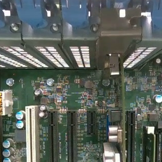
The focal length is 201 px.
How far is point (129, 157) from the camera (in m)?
0.214
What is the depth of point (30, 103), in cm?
21.0
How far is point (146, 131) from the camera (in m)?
0.205
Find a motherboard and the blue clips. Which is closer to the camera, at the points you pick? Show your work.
Motherboard: at (68, 95), depth: about 21.2 cm
Blue clips: at (74, 6), depth: about 8.9 cm
Comparison: 8.9 < 21.2
Answer: blue clips
